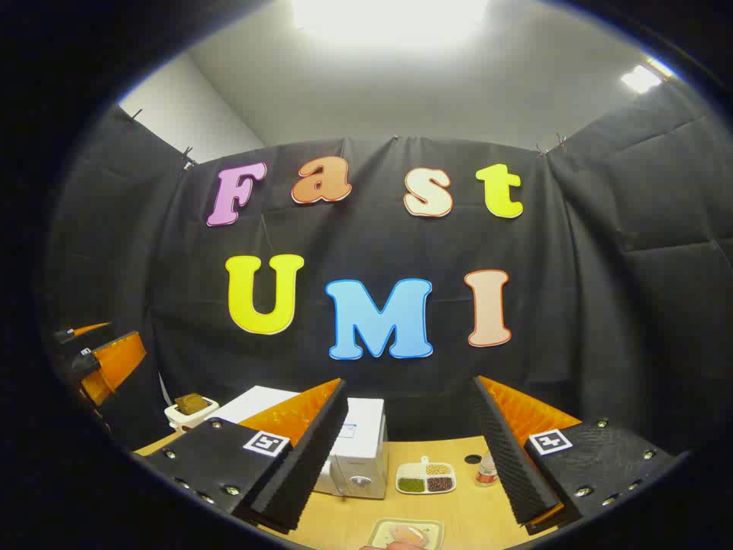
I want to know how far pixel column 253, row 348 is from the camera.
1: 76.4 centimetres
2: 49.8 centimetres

1

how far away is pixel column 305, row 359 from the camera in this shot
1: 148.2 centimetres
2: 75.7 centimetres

2

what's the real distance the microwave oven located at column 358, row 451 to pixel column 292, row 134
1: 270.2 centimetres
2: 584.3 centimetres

1

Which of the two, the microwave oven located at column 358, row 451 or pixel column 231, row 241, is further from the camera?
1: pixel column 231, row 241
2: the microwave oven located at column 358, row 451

1

